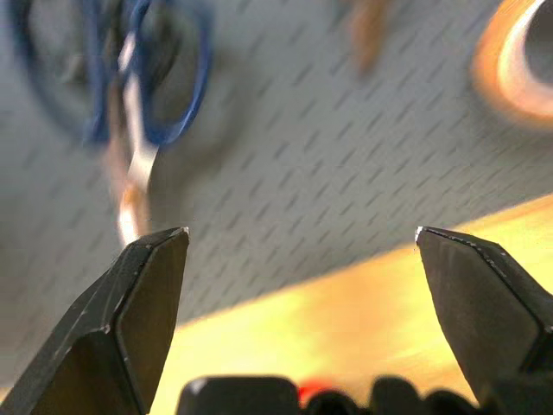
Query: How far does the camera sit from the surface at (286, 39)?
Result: 0.212 metres.
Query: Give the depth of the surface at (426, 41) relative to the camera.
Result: 0.240 metres.
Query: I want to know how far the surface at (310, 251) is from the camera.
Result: 0.334 metres.
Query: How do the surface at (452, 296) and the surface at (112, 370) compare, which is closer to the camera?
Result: The surface at (112, 370).
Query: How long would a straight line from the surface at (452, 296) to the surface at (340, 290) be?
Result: 0.234 metres.
